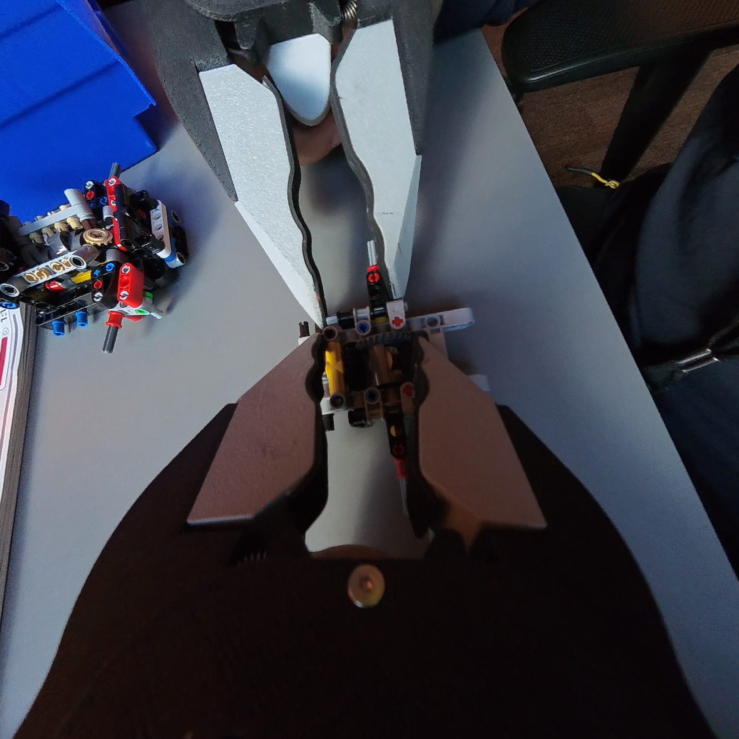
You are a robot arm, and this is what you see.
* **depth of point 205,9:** 10.0 centimeters.
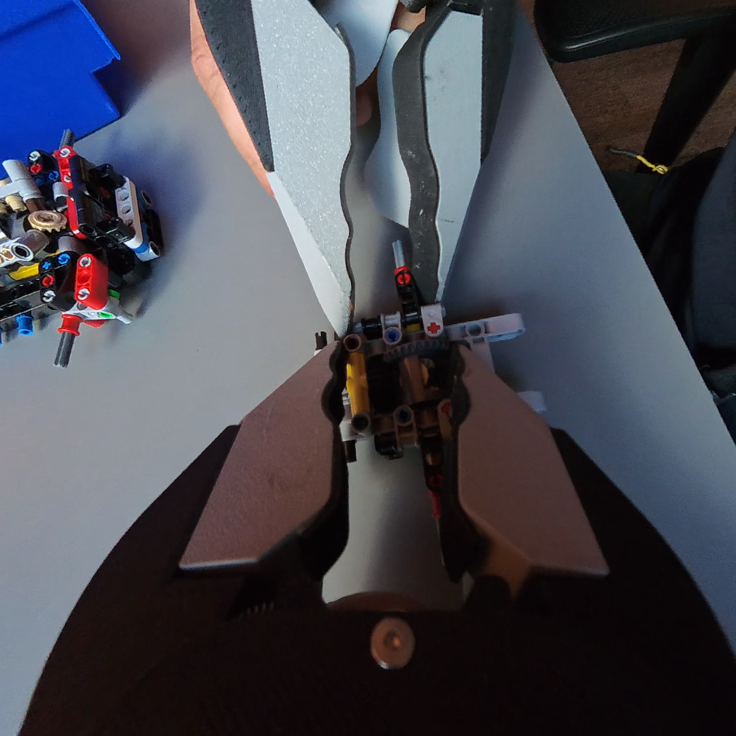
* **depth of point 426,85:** 12.0 centimeters.
